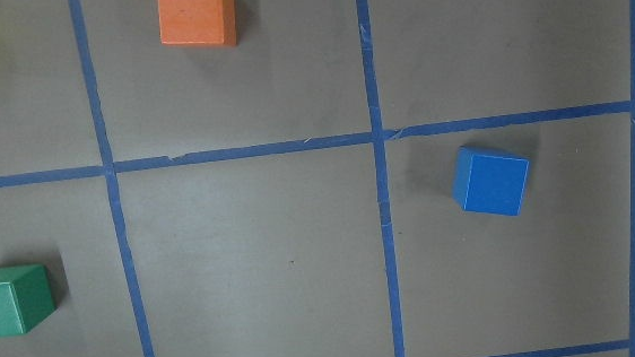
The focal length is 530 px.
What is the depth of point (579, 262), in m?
0.516
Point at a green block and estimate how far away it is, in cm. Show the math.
Position in the image: (25, 302)
Endpoints: (25, 266), (25, 332)
Size in the image = 332 - 266 = 66 px
Real size ≈ 6.0 cm
Depth = focal length × real size / size in the image = 530 × 6.0 / 66 = 48.2 cm
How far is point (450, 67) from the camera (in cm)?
47.1
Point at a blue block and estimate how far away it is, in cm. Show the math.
Position in the image: (489, 181)
Endpoints: (456, 177), (524, 186)
Size in the image = √((524 - 456)² + (186 - 177)²) = 69 px
Real size ≈ 6.0 cm
Depth = focal length × real size / size in the image = 530 × 6.0 / 69 = 46.1 cm
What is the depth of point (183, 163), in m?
0.482
